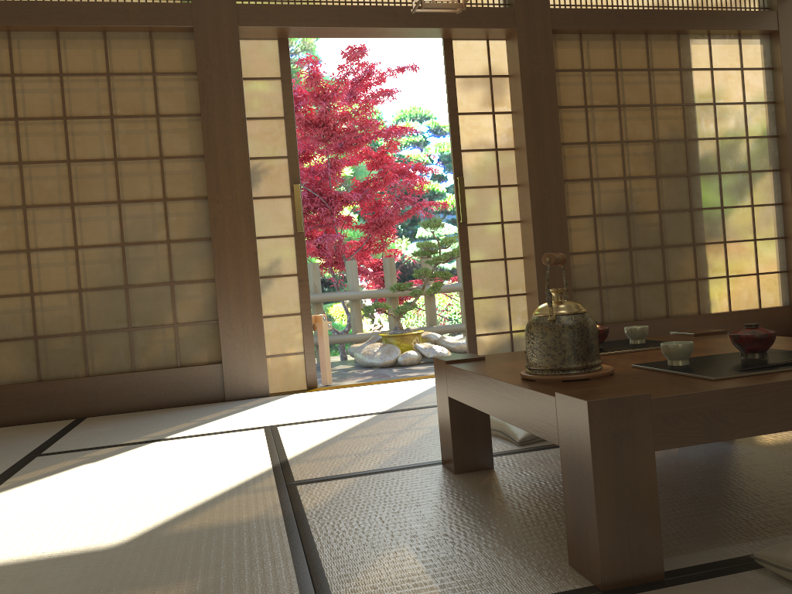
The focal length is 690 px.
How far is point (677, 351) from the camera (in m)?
1.602
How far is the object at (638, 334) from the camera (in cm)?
217.1
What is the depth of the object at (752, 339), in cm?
161.7
